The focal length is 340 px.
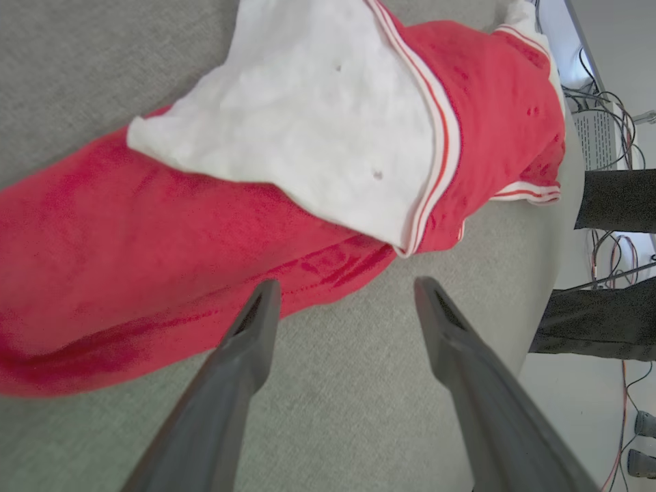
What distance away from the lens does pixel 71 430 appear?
0.127 meters

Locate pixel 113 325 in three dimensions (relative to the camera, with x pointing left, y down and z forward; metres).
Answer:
(0.077, 0.029, 0.126)

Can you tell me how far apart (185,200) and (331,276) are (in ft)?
0.256

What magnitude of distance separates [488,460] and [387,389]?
5.90 inches

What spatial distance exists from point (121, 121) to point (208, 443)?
13.3cm

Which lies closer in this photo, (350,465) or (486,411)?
(486,411)

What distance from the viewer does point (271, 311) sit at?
95mm

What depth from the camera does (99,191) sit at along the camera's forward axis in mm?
121

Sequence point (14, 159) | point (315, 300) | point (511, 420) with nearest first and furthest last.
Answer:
1. point (511, 420)
2. point (14, 159)
3. point (315, 300)

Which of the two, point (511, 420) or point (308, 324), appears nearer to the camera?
point (511, 420)

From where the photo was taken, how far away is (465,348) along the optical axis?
76mm

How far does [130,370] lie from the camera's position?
13.1cm

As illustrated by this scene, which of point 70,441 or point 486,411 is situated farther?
point 70,441

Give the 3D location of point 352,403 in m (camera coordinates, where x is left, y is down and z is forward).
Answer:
(-0.013, 0.087, 0.189)

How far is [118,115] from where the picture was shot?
0.140 metres

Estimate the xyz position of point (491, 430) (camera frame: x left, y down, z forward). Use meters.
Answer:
(-0.030, 0.035, 0.062)

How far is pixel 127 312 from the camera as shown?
124 millimetres

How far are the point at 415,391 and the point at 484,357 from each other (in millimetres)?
164

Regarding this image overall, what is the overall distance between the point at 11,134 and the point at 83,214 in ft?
0.146

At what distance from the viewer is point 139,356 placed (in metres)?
0.133

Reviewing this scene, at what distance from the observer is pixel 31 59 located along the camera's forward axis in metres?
0.128

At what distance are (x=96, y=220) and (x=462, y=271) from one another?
22.6 centimetres

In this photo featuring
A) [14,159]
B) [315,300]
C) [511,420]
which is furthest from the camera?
[315,300]
